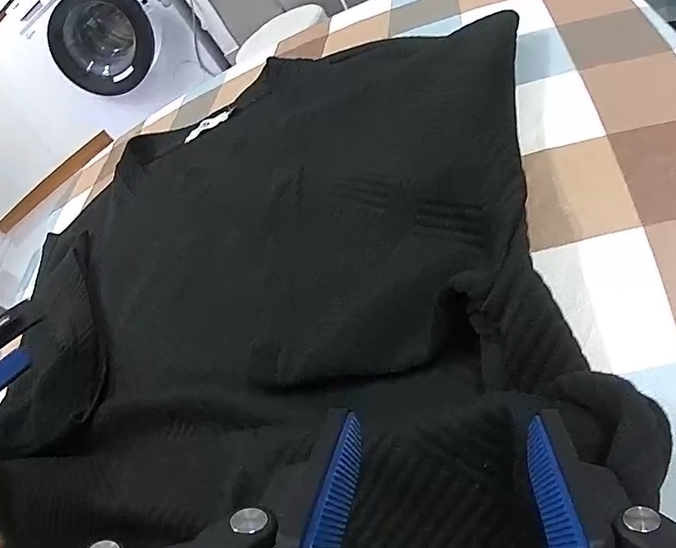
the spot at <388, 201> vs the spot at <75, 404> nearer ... The spot at <388, 201>.
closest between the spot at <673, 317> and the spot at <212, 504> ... The spot at <673, 317>.
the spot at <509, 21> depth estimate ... 31.0 centimeters.
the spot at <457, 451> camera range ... 15.9 centimeters.
